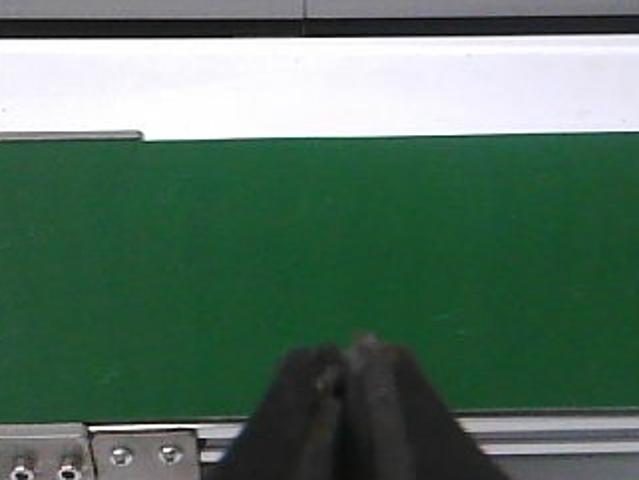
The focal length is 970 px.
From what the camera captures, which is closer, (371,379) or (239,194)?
(371,379)

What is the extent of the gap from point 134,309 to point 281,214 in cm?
7.3

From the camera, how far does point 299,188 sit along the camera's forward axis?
0.402 meters

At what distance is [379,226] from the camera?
38.5cm

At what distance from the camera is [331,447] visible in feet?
0.303

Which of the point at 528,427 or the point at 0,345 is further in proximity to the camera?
the point at 0,345

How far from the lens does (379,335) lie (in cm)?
34.3

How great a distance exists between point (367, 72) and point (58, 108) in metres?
0.182

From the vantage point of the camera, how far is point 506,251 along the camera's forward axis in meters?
0.374

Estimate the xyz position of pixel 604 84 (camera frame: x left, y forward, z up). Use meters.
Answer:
(-0.170, 0.576, 0.093)

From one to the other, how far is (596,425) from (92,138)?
0.240m

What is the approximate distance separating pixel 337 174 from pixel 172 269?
84mm

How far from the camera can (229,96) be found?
1.864 ft

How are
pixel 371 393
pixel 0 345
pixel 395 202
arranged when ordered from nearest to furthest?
1. pixel 371 393
2. pixel 0 345
3. pixel 395 202

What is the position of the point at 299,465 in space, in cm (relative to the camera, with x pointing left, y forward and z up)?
(0.2, 8.6, -1.9)

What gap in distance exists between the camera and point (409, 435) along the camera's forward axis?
8.9cm

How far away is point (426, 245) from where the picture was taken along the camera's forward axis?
37.6cm

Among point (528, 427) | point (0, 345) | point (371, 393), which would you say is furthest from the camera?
point (0, 345)

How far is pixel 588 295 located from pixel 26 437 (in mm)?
199

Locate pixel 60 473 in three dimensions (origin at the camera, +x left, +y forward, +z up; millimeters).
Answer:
(82, 318, -74)

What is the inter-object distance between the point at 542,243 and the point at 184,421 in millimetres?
153

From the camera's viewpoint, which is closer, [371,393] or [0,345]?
[371,393]

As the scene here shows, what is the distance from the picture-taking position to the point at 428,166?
0.413m
